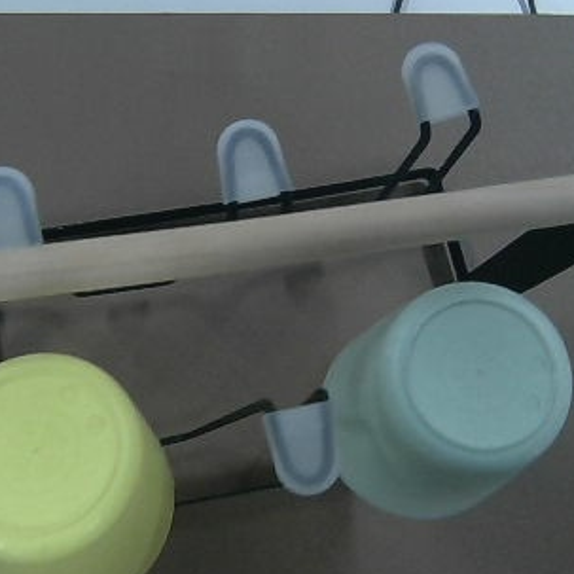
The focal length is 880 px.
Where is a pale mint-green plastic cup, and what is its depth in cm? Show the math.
Pixel: (451, 394)
Edges: (391, 316), (502, 484)
Apparent size = √((502 − 391)² + (484 − 316)²) = 201 px
True size ≈ 5.9 cm
Depth = focal length × true size ÷ apparent size = 880 × 5.9 ÷ 201 = 25.8 cm
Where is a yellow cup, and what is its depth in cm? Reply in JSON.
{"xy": [52, 480], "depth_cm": 23.8}
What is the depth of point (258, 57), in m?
0.447
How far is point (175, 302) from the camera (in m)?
0.416
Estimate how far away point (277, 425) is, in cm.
25.3
